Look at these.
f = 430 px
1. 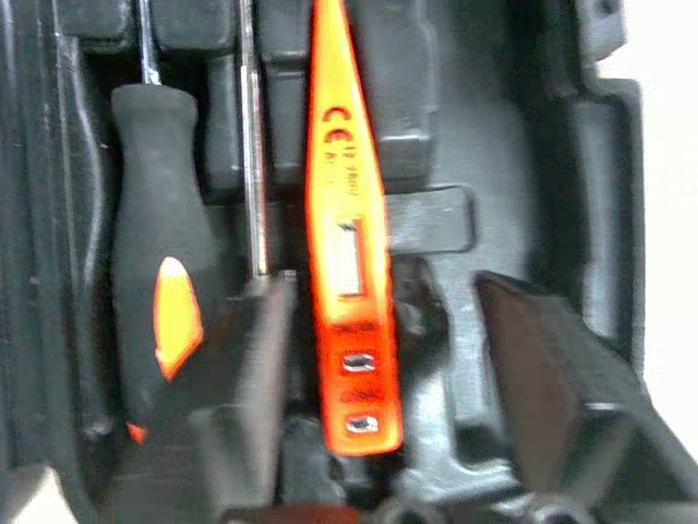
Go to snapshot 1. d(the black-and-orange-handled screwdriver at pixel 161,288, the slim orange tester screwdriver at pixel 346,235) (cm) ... 4.6
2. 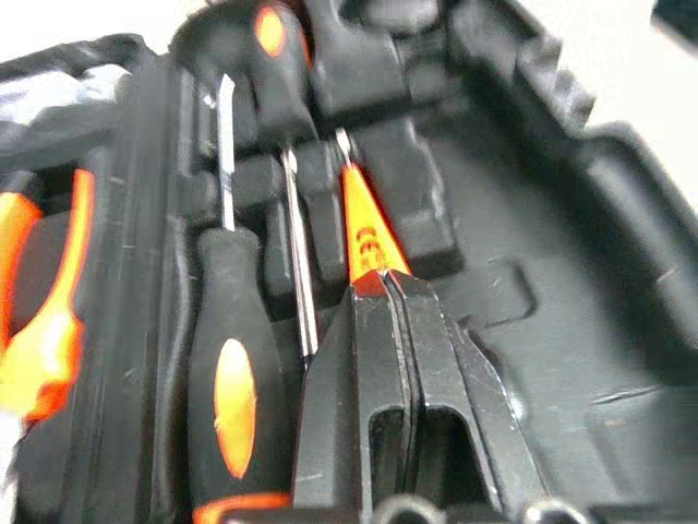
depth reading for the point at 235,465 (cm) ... 8.6
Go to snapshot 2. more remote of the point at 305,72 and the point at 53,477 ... point at 305,72
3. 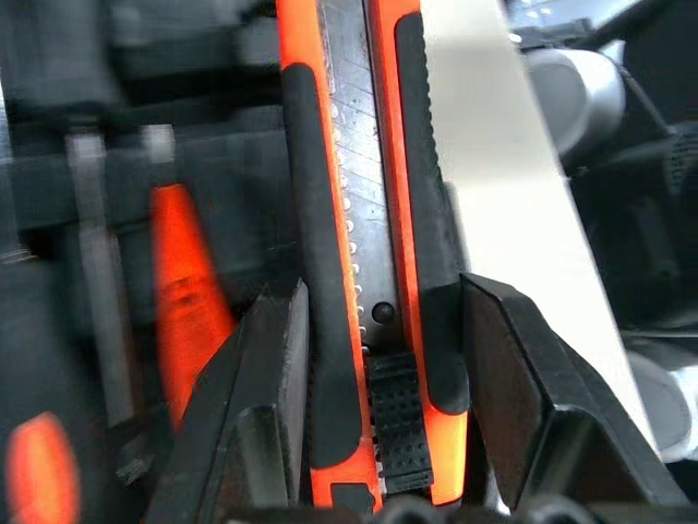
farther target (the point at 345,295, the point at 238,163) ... point at 238,163
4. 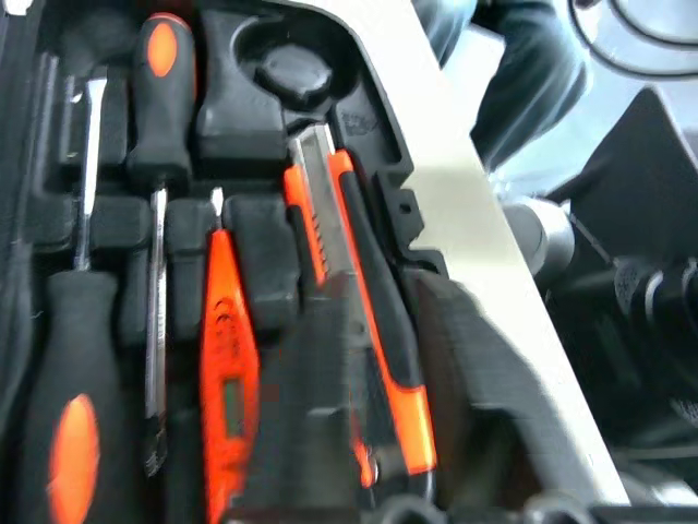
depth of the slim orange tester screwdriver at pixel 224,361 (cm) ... 12.7
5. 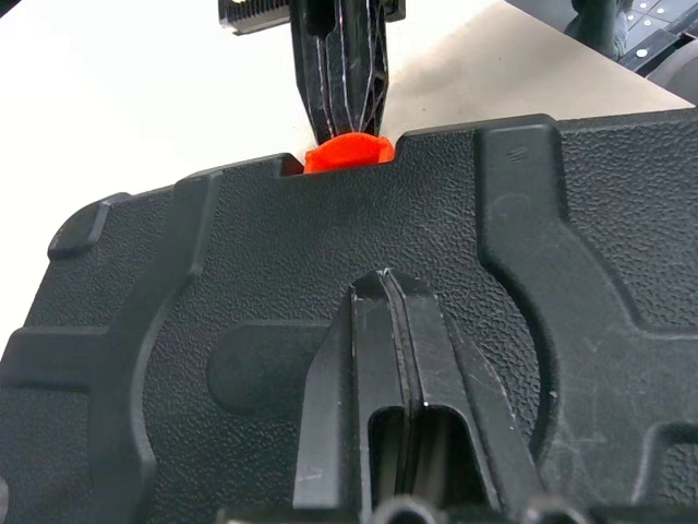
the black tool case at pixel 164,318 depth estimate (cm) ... 14.9
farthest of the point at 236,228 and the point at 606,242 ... point at 236,228
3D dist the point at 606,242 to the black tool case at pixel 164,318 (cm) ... 13.6
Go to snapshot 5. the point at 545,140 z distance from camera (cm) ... 11.8
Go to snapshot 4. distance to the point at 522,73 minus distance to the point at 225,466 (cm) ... 70.2
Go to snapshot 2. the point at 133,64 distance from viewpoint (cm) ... 14.9
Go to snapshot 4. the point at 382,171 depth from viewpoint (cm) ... 17.5
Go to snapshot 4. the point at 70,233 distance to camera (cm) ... 13.2
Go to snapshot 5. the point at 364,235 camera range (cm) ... 12.8
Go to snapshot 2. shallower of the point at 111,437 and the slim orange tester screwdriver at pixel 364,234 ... point at 111,437
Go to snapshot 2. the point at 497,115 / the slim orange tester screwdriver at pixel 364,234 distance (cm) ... 6.3
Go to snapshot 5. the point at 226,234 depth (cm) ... 15.1
